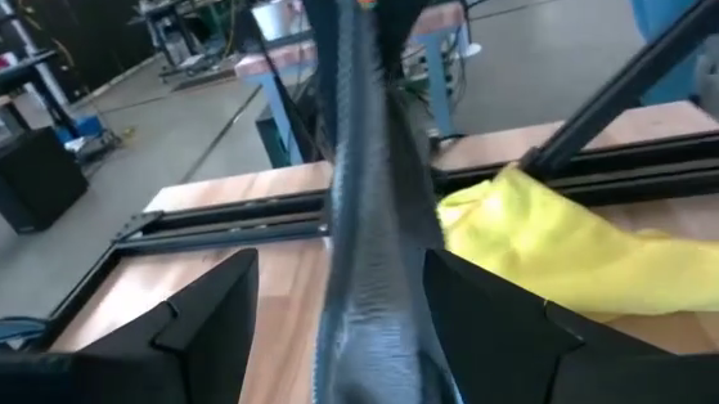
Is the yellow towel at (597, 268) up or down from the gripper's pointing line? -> down
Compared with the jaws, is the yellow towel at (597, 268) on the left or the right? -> right
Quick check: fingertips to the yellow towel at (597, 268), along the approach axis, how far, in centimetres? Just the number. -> 16.5
